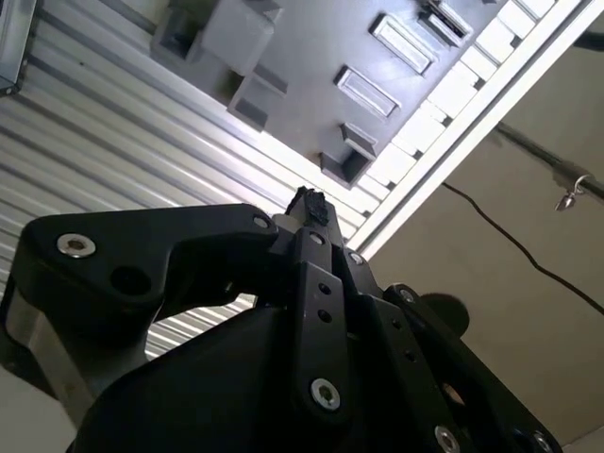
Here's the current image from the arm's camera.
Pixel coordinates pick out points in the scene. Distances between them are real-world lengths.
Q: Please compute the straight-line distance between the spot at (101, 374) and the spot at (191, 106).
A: Roughly 311 millimetres
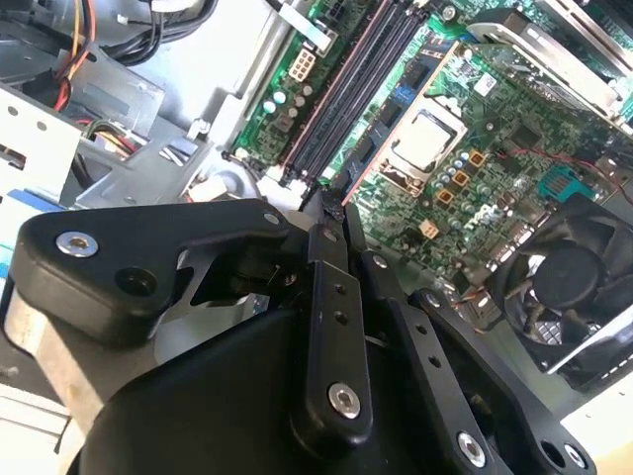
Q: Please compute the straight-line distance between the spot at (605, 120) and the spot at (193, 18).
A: Roughly 268 millimetres
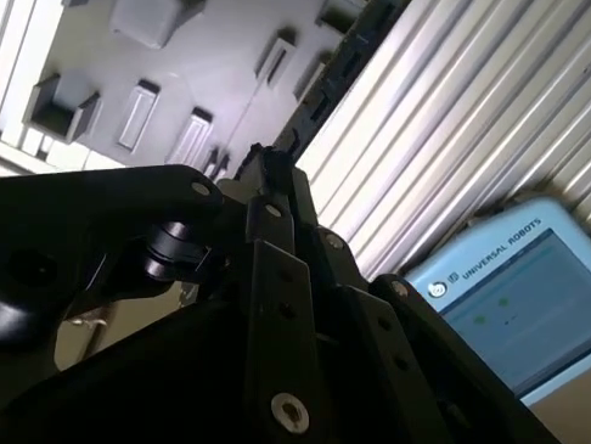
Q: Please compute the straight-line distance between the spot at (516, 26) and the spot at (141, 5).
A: Roughly 290 millimetres
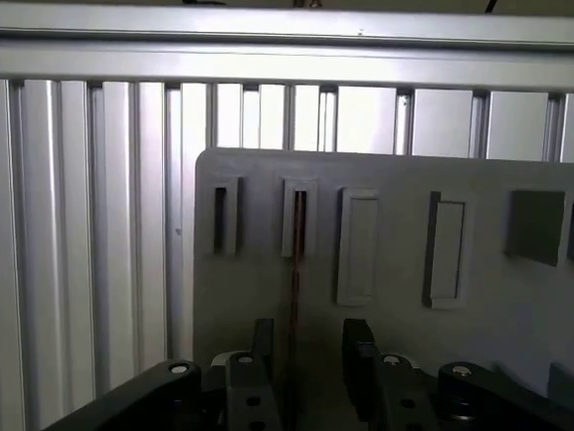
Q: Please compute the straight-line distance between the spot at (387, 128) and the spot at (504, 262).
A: Roughly 92 millimetres
